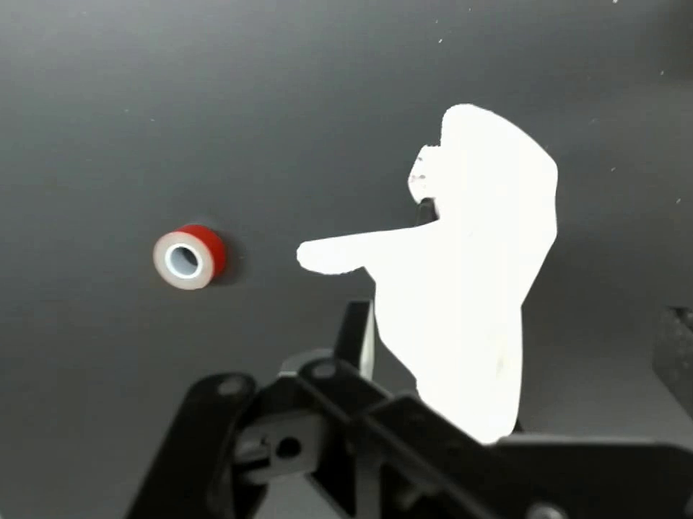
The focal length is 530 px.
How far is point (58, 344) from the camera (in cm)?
52.1
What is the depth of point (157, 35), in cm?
40.5
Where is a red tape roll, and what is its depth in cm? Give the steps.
Position in the image: (188, 253)
Opposite edges: (164, 279), (215, 233)
Apparent size = sqrt((215 - 164)**2 + (279 - 233)**2) = 69 px
Real size ~ 5.9 cm
Depth = focal length * real size / apparent size = 530 * 5.9 / 69 = 45.3 cm
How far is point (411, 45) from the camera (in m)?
0.386
